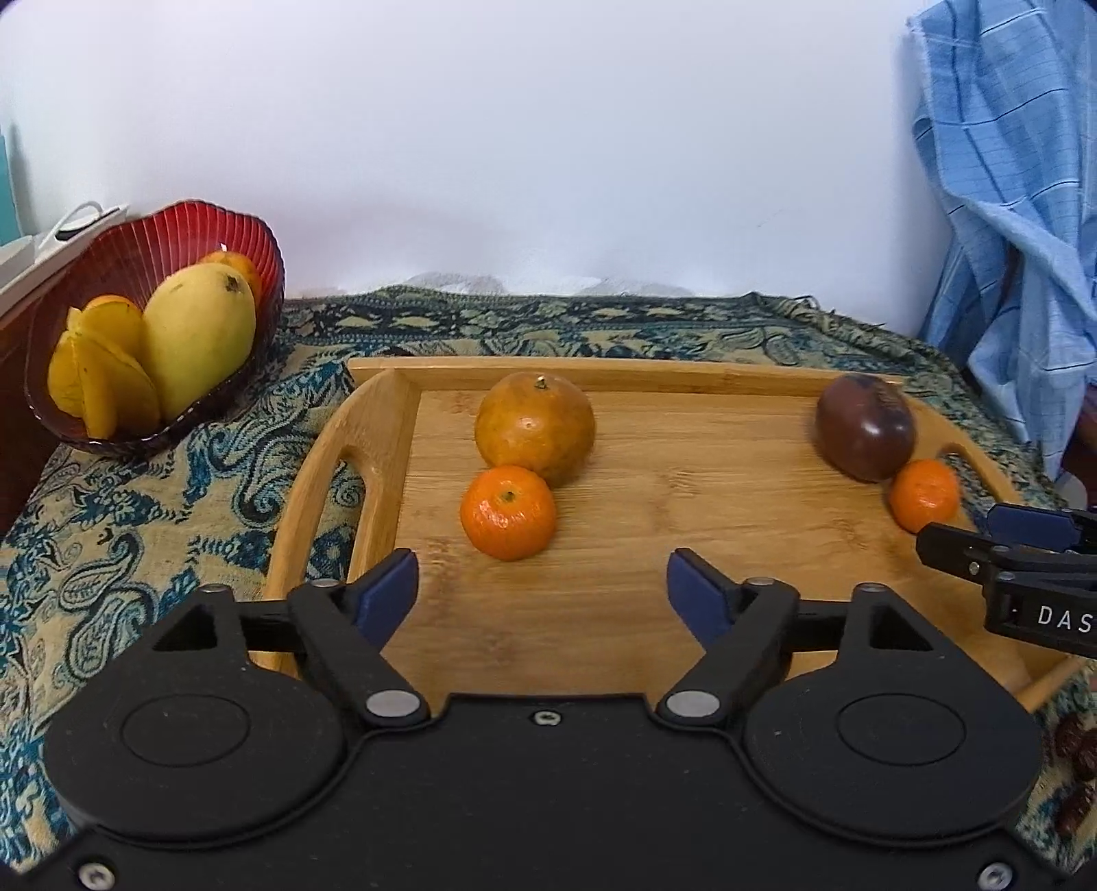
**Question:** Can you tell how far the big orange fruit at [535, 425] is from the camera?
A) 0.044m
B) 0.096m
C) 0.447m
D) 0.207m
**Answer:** D

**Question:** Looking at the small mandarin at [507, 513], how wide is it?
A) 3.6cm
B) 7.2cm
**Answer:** A

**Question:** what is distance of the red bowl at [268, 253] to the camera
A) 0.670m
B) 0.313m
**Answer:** B

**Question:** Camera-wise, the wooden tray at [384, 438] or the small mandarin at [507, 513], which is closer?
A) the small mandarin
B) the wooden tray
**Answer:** A

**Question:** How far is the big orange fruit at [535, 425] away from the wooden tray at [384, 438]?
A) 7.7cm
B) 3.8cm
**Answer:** A

